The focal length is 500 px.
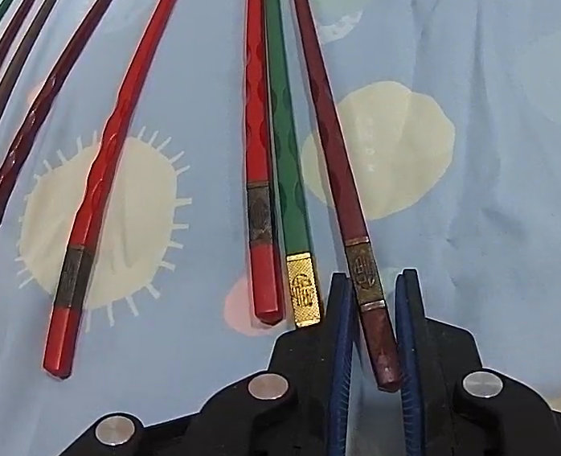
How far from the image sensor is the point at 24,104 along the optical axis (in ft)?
0.639

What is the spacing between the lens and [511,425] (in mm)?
61

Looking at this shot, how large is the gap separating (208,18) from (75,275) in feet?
0.372

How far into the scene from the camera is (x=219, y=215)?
15.0 centimetres

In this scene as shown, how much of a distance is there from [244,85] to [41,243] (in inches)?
3.56

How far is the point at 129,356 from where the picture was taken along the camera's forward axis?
0.448ft

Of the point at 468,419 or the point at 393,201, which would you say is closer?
the point at 468,419

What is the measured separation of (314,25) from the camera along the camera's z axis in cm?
17.4

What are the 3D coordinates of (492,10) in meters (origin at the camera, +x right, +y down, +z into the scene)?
(0.075, -0.079, 0.157)

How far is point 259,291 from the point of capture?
134 millimetres

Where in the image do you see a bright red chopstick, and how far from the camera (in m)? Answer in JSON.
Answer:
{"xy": [254, 110], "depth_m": 0.161}

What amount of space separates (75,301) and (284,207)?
71mm

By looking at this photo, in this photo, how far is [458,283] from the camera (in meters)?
0.124

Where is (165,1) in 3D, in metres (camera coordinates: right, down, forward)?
(-0.053, -0.096, 0.198)

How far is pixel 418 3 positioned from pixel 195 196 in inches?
4.21

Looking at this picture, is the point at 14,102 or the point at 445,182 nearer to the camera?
the point at 445,182

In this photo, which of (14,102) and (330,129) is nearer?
(330,129)

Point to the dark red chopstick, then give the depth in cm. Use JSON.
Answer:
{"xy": [329, 126], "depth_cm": 15.3}

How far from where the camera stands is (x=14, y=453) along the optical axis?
129 millimetres
